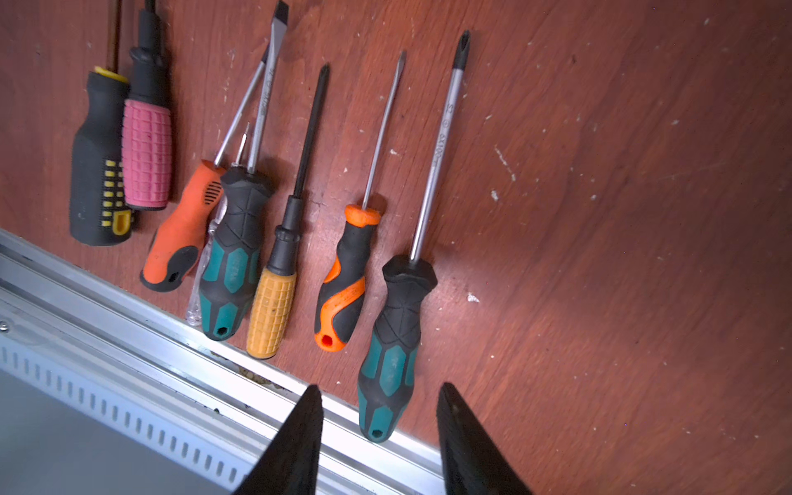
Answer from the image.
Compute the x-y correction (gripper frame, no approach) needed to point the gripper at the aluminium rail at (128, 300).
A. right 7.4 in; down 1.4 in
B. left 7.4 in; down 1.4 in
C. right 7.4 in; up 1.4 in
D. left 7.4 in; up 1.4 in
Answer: B. left 7.4 in; down 1.4 in
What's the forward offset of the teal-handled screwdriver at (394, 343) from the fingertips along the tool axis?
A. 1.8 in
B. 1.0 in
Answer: A. 1.8 in
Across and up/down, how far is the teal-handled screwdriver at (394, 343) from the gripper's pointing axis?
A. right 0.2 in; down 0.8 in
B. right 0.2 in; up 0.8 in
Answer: A. right 0.2 in; down 0.8 in
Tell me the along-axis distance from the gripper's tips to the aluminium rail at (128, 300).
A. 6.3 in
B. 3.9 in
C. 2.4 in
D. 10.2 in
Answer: B. 3.9 in
